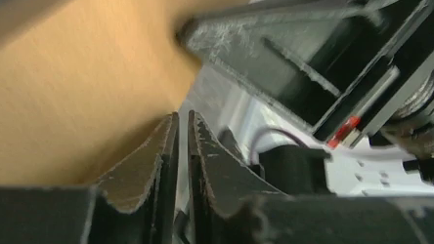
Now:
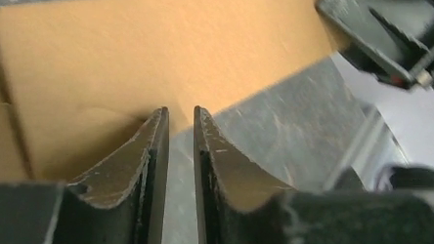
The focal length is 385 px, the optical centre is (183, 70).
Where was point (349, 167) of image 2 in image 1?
[225, 126]
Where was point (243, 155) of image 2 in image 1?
on the gripper
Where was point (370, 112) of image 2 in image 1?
hidden
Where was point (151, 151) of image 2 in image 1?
on the gripper
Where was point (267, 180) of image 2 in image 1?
on the gripper
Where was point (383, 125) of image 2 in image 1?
hidden
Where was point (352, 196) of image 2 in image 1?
on the gripper
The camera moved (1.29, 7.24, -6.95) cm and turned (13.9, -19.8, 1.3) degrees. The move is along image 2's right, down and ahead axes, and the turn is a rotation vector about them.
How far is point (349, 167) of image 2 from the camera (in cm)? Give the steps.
Same point in image 1: (225, 126)
Lens distortion: small
With the camera's turn undone = (225, 126) rotated by (-13.9, 19.8, -1.3) degrees = (383, 237)
Parallax in y = 237 - 167 = 70 px
Pixels from centre = 237 - 70 = 167 px
Depth = (focal length × move down - pixels from centre × move ahead) / parallax = (385 × 7.24 - 167 × (-6.95)) / 70 = (2787.4 - (-1160.65)) / 70 = 3948.05 / 70 = 56.4 cm
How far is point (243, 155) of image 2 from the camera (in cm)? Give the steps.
Same point in image 1: it moves with the camera, so can't triangulate
Estimated depth ≈ 10.2 cm
